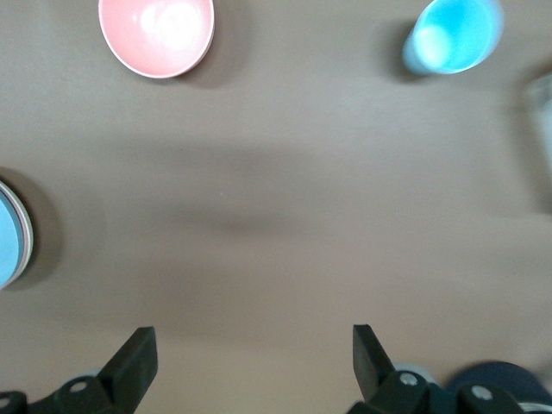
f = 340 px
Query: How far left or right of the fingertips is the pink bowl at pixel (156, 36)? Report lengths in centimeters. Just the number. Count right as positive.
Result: -14.2
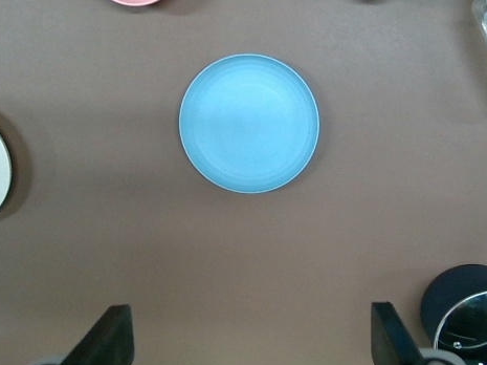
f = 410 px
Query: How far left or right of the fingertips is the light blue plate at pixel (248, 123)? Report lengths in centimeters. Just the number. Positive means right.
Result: -3.1
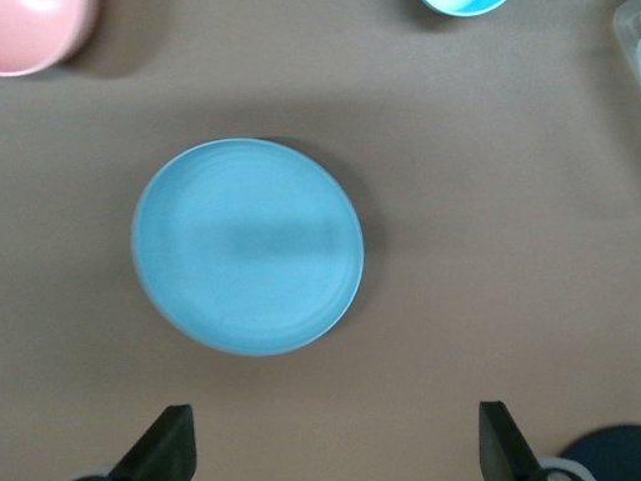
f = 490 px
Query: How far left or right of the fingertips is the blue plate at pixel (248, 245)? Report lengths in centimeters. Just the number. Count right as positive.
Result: -9.8
